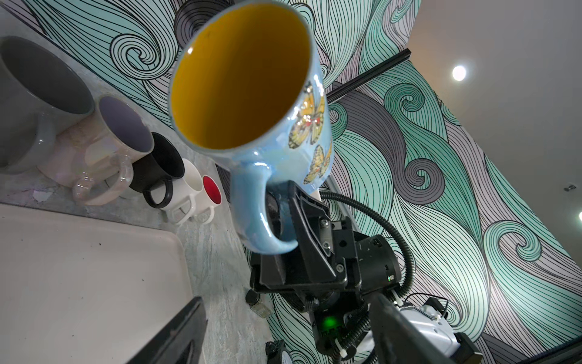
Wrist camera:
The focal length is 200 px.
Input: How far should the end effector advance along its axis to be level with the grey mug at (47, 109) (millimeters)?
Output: About 152 mm
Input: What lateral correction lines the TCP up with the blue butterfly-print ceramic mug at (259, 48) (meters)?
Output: Left: 0.017 m
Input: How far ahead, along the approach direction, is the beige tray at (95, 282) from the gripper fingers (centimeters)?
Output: About 12.7 cm
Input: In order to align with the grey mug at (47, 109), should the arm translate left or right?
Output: Left
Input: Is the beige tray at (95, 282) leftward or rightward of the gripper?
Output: Left
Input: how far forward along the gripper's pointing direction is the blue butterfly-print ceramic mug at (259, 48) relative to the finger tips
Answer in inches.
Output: About 3.5 in
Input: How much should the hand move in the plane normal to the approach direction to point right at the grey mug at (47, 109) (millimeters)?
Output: Left: 240 mm and up: 60 mm
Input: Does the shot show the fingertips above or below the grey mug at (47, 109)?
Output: Below
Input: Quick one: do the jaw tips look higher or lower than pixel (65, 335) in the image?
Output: Higher
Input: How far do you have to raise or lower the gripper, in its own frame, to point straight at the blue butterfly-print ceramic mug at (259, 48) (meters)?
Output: Up: 0.102 m
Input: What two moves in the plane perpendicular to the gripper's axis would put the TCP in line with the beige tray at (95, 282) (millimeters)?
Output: Left: 257 mm and down: 143 mm
